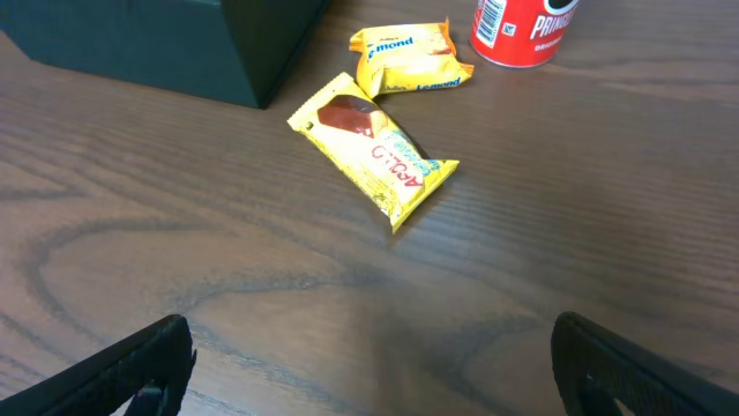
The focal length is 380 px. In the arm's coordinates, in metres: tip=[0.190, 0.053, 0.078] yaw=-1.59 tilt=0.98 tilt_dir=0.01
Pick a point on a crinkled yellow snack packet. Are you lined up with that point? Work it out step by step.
Crinkled yellow snack packet: pixel (350, 128)
Spot straight below the gripper: (374, 385)
Gap right in the picture ≈ -0.013 m
Gap up in the picture ≈ 0.136 m
Picture right, in the arm's axes = (cos(yaw), sin(yaw)) = (cos(-1.59), sin(-1.59)) = (-0.019, -1.000)
Picture up, in the arm's axes = (-sin(yaw), cos(yaw)) = (1.000, -0.019)
Move = gap right · picture right + gap up · picture up = -0.013 · (-0.019, -1.000) + 0.136 · (1.000, -0.019) = (0.136, 0.010) m
Goal = tip + move = (0.190, 0.053) + (0.136, 0.010) = (0.326, 0.063) m
Distance to move = √(0.136² + 0.010²) = 0.136 m
Lined up (within 0.02 m)? 0.136 ≥ 0.02, so no
